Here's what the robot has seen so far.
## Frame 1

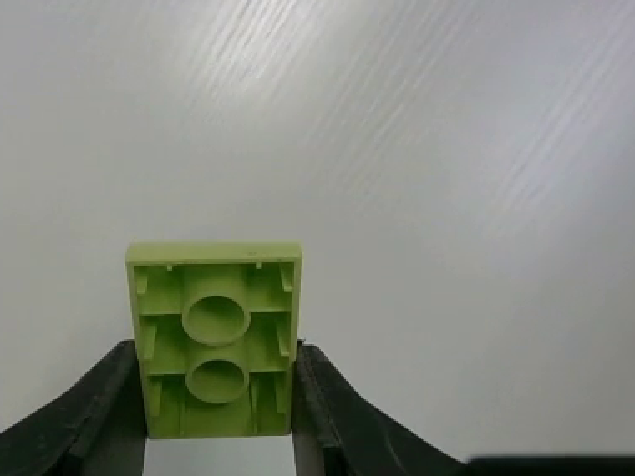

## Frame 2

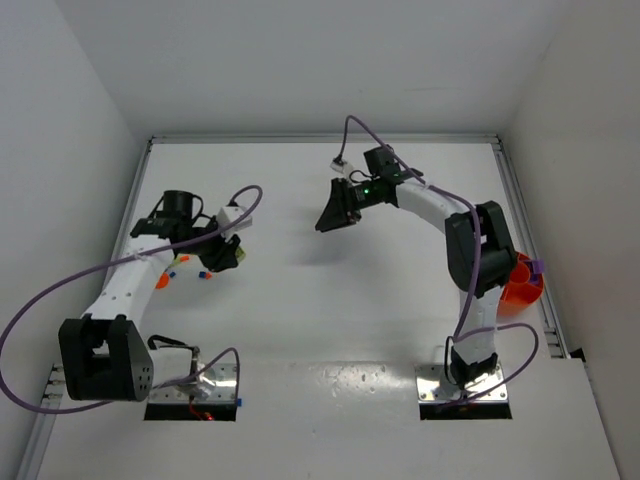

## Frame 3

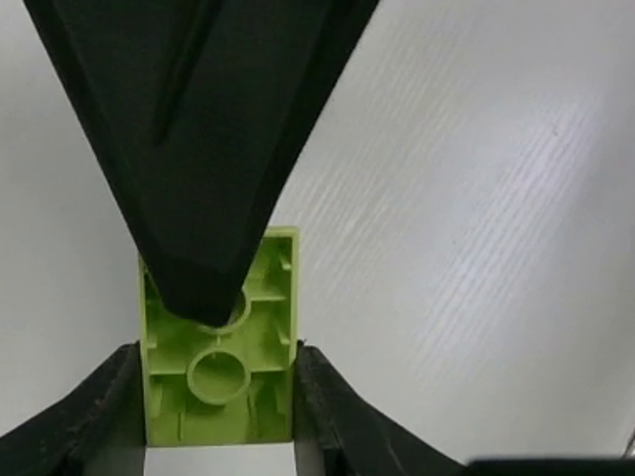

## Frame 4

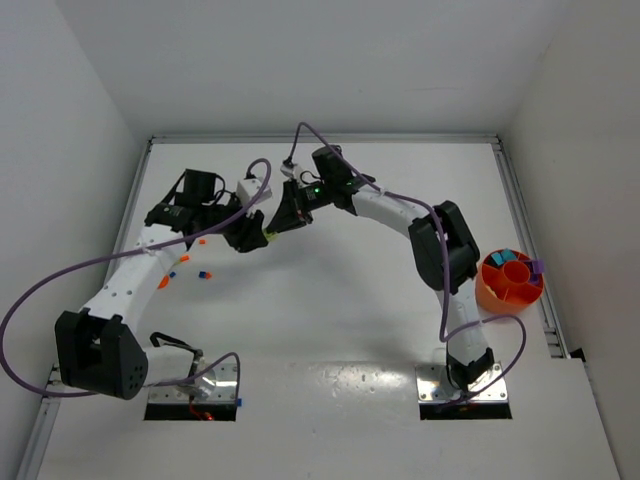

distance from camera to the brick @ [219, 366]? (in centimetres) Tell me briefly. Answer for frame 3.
Close to 13.1 cm.
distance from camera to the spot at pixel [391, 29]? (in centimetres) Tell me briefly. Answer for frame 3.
35.0 cm, roughly.
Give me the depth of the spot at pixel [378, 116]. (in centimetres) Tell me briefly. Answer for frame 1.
About 26.3 cm from the camera.
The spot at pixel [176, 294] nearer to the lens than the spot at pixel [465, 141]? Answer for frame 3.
Yes
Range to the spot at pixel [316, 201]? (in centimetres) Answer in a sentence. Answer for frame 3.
It's about 33.4 cm away.
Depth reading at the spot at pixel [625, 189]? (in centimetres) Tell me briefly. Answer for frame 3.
Close to 37.4 cm.
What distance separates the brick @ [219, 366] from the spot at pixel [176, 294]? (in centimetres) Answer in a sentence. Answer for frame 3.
I'd say 2.1 cm.
